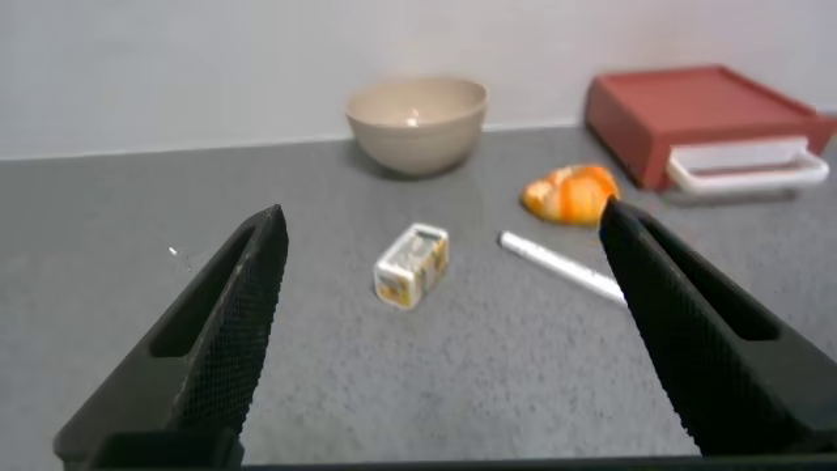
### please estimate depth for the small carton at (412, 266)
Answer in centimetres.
roughly 38.1 cm

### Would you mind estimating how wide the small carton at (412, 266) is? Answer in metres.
roughly 0.054 m

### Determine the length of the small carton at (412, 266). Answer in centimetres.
roughly 9.0 cm

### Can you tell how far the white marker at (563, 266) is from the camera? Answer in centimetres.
roughly 40.8 cm

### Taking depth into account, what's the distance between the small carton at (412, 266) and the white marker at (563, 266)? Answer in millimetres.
roughly 148 mm

